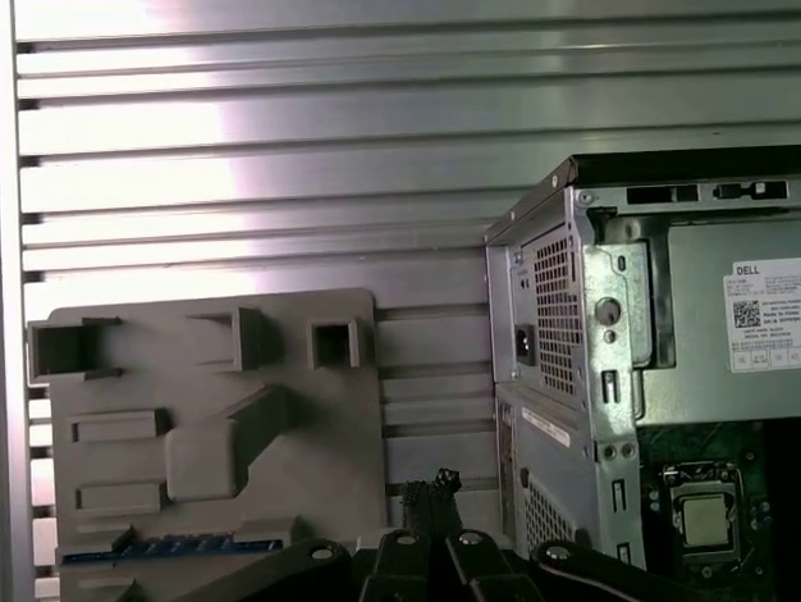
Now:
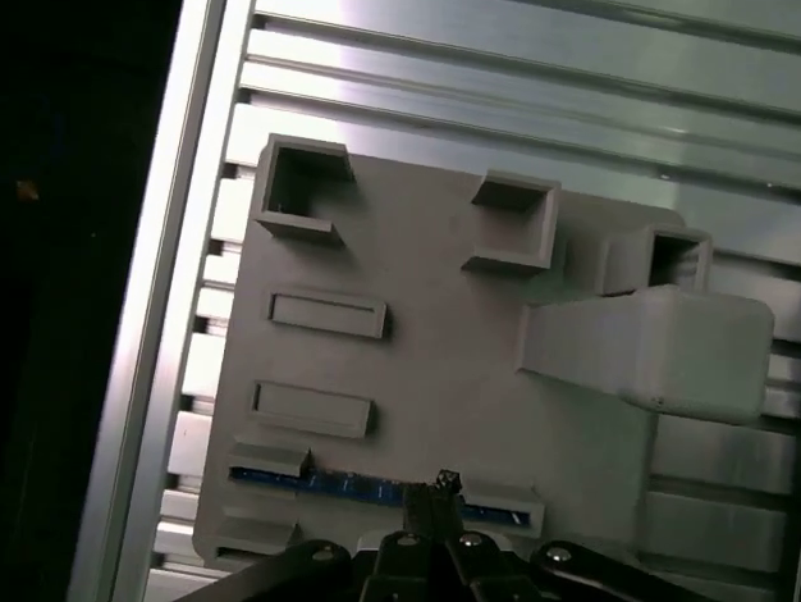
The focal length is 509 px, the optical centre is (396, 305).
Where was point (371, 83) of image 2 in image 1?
[123, 244]
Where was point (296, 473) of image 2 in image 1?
[109, 549]
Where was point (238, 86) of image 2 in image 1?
[23, 270]
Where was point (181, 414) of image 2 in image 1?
[35, 521]
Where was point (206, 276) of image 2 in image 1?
[32, 416]
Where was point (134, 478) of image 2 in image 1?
[10, 577]
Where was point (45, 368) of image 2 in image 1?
hidden
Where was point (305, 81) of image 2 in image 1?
[72, 255]
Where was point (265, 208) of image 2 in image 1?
[37, 374]
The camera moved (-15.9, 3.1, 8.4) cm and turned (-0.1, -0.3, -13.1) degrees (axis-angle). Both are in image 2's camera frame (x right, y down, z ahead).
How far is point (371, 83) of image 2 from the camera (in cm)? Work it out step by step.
In image 1: (123, 244)
Lens distortion: small
Corrected for the turn = (123, 244) rotated by (0.1, 0.3, 13.1) degrees = (147, 183)
Parallax in x = 147 − 371 = -224 px
Pixels from centre = 147 − 396 = -249 px
Depth = (focal length × move right − pixels from centre × move ahead) / parallax = (509 × (-15.9) − (-249) × 8.4) / (-224) = (-8093.1 − (-2091.6)) / (-224) = -6001.5 / (-224) = 26.8 cm
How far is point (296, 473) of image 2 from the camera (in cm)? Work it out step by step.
In image 1: (109, 549)
Lens distortion: small
Corrected for the turn = (109, 549) rotated by (0.1, 0.3, 13.1) degrees = (65, 476)
Parallax in x = 65 − 296 = -231 px
Pixels from centre = 65 − 396 = -331 px
Depth = (focal length × move right − pixels from centre × move ahead) / parallax = (509 × (-15.9) − (-331) × 8.4) / (-231) = (-8093.1 − (-2780.4)) / (-231) = -5312.7 / (-231) = 23.0 cm
